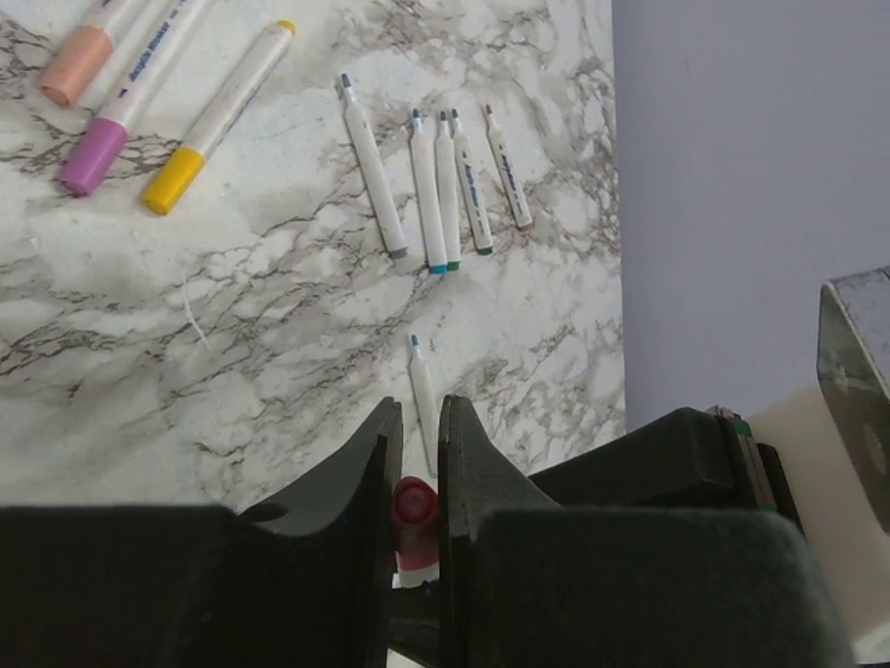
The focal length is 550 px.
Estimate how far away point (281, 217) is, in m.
0.289
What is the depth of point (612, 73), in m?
0.648
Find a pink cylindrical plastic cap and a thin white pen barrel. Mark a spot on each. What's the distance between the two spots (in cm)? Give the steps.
Pink cylindrical plastic cap: at (85, 54), depth: about 20.4 cm
Thin white pen barrel: at (257, 63), depth: about 26.8 cm
Difference in the image plane: about 5.2 cm
Depth difference = 26.8 - 20.4 = 6.4 cm
Total distance = sqrt(difference in the image plane^2 + depth difference^2) = sqrt(5.2^2 + 6.4^2) = 8.2 cm
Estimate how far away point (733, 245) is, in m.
0.651
